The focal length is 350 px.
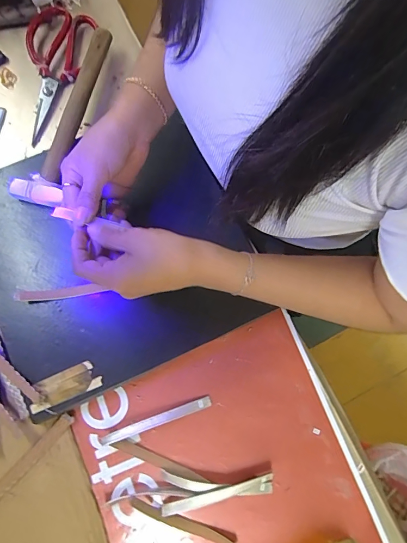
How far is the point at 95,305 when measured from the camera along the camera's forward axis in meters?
0.410

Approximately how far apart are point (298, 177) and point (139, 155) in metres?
0.212

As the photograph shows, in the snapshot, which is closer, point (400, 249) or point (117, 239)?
point (400, 249)

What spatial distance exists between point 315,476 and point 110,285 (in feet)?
1.066

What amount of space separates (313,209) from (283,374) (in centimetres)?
24.6

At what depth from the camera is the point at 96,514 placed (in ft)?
1.280

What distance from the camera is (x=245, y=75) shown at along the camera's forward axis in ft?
0.783

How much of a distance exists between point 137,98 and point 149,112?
0.061 ft

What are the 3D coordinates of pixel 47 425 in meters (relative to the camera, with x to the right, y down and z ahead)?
(-0.179, 0.177, 0.402)

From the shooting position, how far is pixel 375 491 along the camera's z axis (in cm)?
40.5

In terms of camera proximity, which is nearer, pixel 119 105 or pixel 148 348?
pixel 119 105

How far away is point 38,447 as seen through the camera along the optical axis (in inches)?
15.69

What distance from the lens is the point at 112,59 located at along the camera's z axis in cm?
49.2

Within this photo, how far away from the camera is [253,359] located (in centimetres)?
42.9

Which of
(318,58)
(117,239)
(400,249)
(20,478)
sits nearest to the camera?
(318,58)

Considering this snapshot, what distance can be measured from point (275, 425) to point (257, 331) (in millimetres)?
112

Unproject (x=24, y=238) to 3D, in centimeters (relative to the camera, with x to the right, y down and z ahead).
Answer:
(-21.8, -4.0, 42.8)

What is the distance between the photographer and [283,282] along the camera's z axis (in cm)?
33.3

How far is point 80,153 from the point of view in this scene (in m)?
0.344

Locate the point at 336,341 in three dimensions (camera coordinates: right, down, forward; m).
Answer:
(0.440, 0.232, 1.162)

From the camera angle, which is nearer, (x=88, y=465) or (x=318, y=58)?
(x=318, y=58)

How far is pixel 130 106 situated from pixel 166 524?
44.8 centimetres

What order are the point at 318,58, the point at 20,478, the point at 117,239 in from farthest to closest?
1. the point at 20,478
2. the point at 117,239
3. the point at 318,58
